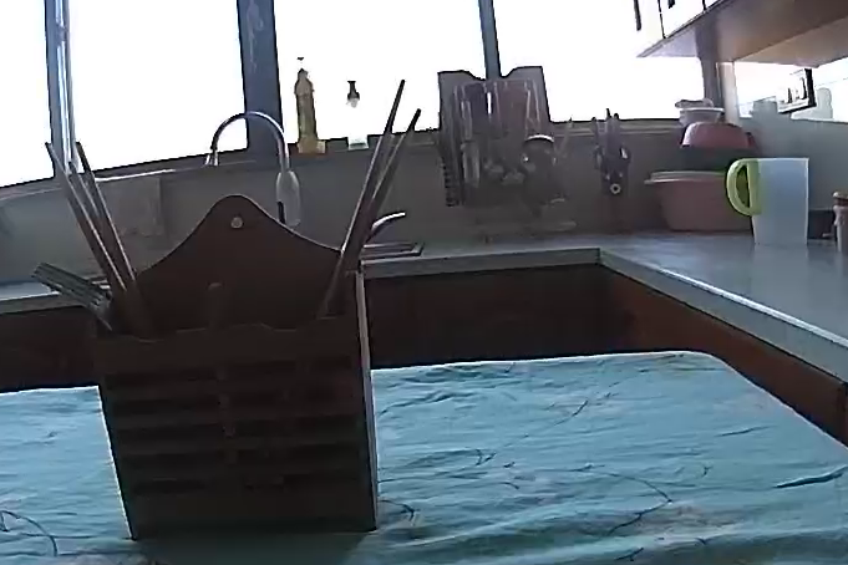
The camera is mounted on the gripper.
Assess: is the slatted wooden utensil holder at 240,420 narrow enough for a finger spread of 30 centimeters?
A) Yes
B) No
A)
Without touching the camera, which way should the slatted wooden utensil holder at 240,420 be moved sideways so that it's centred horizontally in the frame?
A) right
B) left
A)
